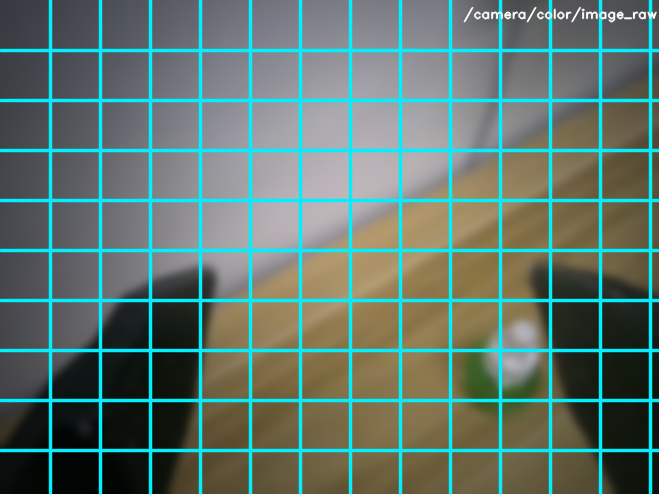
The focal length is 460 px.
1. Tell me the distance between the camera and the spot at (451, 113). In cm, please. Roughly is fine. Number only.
37
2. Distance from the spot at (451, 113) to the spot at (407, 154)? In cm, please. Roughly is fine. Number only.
5
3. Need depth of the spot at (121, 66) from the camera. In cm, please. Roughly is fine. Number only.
21
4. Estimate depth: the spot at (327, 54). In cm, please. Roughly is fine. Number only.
27
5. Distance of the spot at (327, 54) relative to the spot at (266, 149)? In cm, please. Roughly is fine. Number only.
7
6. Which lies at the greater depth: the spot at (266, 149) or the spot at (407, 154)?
spot at (407, 154)
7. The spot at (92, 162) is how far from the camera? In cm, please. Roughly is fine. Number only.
23
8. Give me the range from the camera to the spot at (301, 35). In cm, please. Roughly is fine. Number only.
25
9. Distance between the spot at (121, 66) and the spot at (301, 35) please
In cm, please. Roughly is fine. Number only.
10
